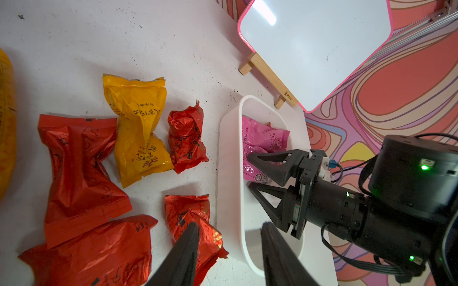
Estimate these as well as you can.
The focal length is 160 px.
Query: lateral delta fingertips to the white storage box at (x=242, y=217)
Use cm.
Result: 1.6 cm to the right
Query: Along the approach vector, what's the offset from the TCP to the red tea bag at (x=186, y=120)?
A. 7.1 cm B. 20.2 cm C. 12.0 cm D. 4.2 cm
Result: C
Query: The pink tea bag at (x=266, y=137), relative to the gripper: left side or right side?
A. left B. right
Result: B
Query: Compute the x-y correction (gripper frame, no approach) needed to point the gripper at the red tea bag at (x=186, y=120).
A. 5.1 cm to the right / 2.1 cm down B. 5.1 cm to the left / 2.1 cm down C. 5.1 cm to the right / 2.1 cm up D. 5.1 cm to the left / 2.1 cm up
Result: D
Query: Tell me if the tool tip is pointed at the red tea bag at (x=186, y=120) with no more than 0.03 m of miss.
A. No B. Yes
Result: A
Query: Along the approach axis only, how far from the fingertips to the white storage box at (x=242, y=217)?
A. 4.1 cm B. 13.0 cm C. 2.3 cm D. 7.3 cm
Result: D
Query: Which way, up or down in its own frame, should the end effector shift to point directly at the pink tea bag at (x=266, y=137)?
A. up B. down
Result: B
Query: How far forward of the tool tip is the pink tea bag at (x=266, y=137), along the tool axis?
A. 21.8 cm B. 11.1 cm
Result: A
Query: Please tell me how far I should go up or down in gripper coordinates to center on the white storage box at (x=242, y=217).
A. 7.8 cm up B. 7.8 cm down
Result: B
